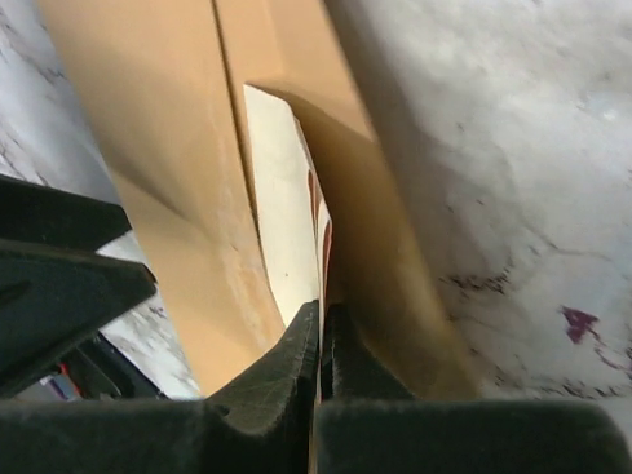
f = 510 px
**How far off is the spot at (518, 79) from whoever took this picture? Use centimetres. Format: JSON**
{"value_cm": 9}

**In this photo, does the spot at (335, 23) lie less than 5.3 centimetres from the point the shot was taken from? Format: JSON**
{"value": false}

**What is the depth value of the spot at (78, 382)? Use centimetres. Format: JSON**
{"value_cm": 38}

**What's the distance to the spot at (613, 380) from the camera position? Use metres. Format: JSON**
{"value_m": 0.11}

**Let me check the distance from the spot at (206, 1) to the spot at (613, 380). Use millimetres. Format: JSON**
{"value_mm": 136}

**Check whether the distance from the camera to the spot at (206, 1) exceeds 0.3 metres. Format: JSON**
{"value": false}

